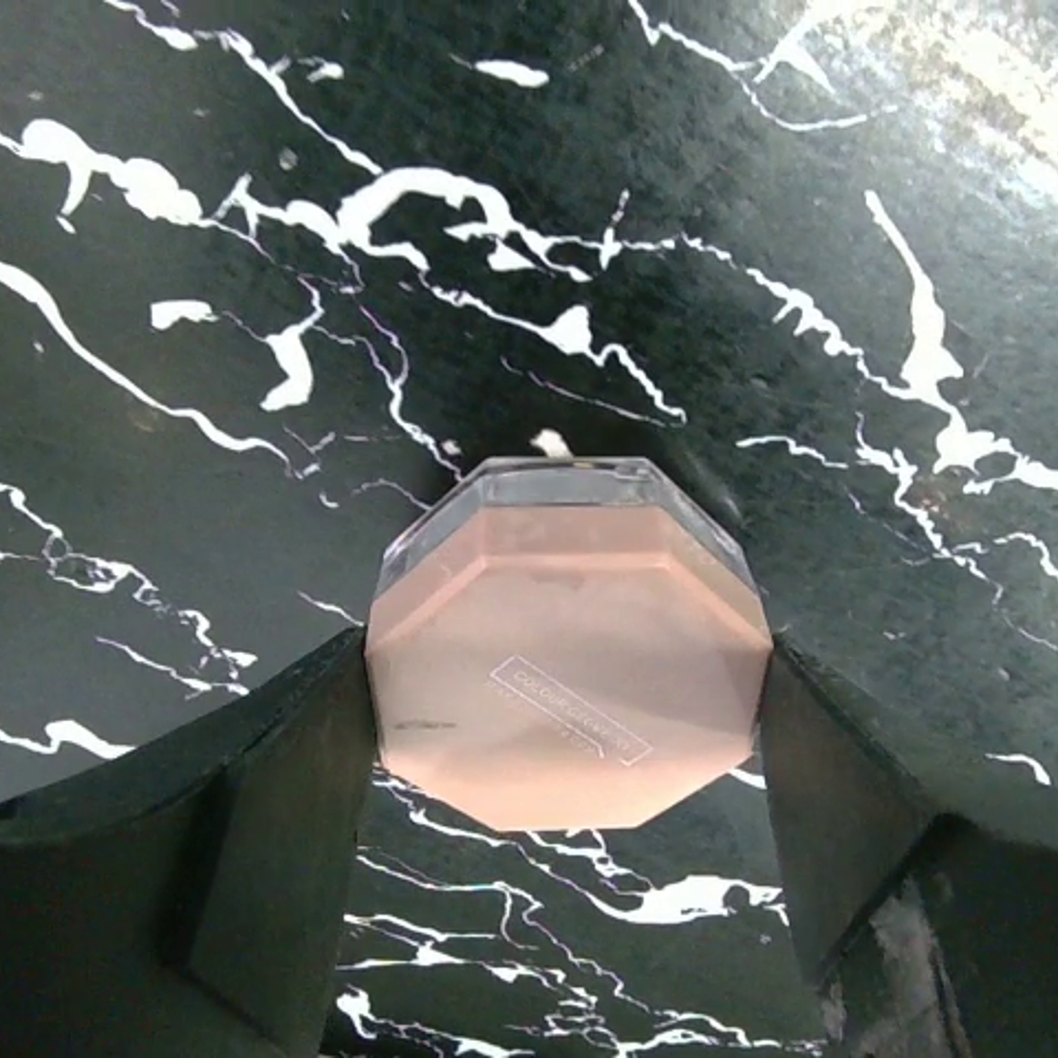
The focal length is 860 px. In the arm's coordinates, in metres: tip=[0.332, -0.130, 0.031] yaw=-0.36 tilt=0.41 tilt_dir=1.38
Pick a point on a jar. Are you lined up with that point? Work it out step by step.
Jar: pixel (565, 662)
Spot straight below the gripper: (567, 648)
Offset right in the picture ≈ 0.001 m
Offset up in the picture ≈ 0.010 m
Picture right, in the arm's axes = (cos(yaw), sin(yaw)) = (cos(-0.36), sin(-0.36)) = (0.936, -0.352)
Picture up, in the arm's axes = (-sin(yaw), cos(yaw)) = (0.352, 0.936)
Move = offset right × picture right + offset up × picture up = 0.001 × (0.936, -0.352) + 0.010 × (0.352, 0.936) = (0.004, 0.009) m
Goal = tip + move = (0.332, -0.130) + (0.004, 0.009) = (0.336, -0.121) m
Distance to move = √(0.004² + 0.009²) = 0.010 m
Lined up (within 0.02 m)? 0.010 < 0.02, so yes
